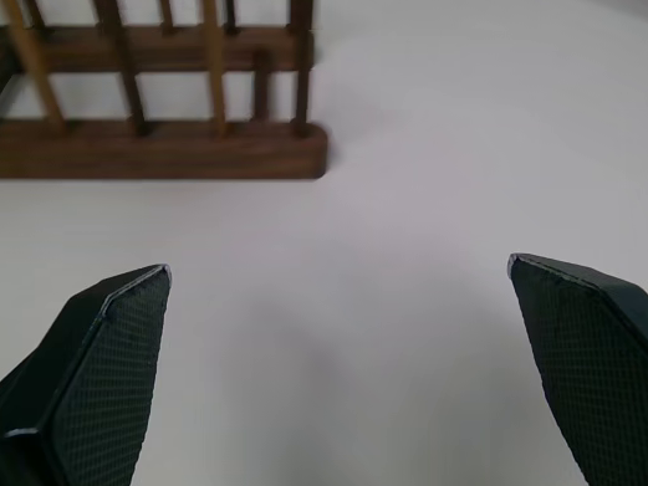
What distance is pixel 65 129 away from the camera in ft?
0.748

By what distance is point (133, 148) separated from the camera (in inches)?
9.03

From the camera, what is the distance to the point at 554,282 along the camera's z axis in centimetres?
8.9

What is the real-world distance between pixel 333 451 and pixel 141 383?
0.307 feet

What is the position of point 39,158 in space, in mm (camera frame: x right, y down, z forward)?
(-138, -41, 229)

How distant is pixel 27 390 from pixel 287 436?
0.113 metres

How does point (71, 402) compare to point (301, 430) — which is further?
point (301, 430)

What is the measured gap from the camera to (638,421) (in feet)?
0.223

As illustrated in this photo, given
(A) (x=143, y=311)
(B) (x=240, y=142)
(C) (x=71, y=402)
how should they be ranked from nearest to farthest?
(C) (x=71, y=402) < (A) (x=143, y=311) < (B) (x=240, y=142)

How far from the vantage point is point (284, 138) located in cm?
23.0

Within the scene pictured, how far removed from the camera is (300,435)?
0.160 metres

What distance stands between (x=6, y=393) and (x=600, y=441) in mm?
83

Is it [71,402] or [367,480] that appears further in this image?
[367,480]

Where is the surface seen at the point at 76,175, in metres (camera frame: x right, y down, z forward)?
(-0.123, -0.034, 0.237)

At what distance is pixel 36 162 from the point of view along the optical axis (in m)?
0.230

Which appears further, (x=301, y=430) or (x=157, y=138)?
(x=157, y=138)

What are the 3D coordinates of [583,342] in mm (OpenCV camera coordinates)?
(41, 16, 79)

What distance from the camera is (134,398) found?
79 mm

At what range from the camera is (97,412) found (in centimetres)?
6.6

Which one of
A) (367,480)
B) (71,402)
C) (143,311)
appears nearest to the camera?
(71,402)

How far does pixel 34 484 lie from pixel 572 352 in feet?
0.264

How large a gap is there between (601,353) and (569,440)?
1.8 centimetres

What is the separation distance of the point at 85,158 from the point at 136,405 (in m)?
0.186
